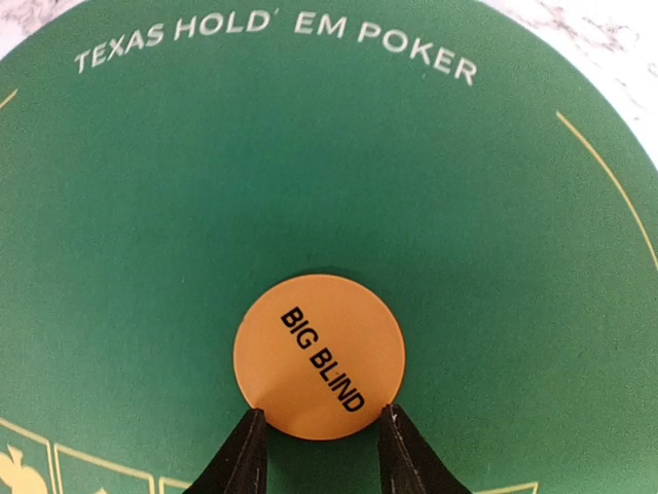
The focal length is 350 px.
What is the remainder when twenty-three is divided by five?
Three
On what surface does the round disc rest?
A green poker mat
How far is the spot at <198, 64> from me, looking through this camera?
0.113 m.
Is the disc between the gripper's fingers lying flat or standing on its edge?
Flat
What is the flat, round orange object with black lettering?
It is a big blind button used in poker.
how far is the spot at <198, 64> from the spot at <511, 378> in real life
0.154 m.
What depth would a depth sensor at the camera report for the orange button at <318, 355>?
0.093 m.
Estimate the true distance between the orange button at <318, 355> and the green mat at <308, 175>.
0.053 m.
